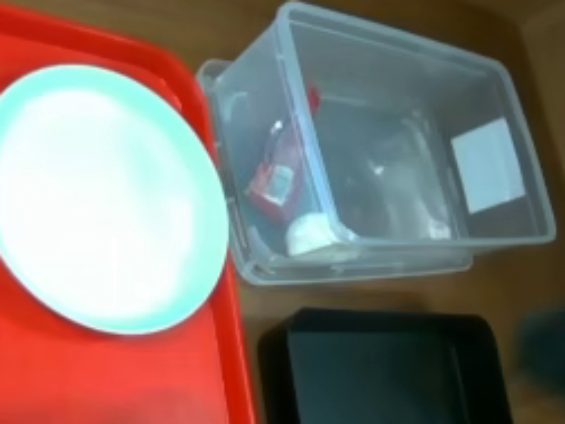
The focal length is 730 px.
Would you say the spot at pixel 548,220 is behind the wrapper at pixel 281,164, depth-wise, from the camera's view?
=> yep
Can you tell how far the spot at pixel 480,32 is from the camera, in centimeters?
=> 96.9 cm from the camera.
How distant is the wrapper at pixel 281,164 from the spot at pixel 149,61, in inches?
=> Approximately 5.1 in.
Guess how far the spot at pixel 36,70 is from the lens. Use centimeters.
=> I'd say 49.0 cm.
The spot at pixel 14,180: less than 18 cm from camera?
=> nope
